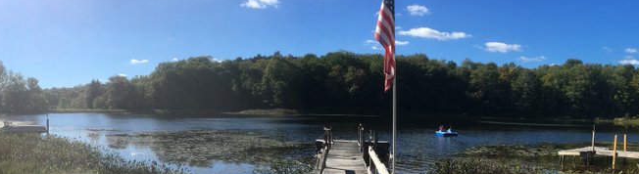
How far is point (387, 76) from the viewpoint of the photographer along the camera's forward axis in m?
11.7

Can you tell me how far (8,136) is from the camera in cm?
2711

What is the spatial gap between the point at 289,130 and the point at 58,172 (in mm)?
34261

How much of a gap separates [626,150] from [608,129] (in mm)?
43904

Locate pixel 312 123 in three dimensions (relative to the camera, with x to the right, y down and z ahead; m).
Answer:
(-1.38, 4.38, 62.85)

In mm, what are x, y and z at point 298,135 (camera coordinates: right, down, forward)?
(-1991, 3828, 41555)

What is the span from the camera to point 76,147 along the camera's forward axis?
24660mm

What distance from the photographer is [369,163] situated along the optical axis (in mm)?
16440

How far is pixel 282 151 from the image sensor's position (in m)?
28.6

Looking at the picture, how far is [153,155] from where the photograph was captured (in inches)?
998

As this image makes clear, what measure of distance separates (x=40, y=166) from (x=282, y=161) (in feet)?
34.3

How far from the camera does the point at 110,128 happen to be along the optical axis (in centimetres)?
4898

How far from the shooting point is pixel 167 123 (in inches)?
2285

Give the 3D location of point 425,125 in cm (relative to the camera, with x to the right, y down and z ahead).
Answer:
(1218, 469, 6459)

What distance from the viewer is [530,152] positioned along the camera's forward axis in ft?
106
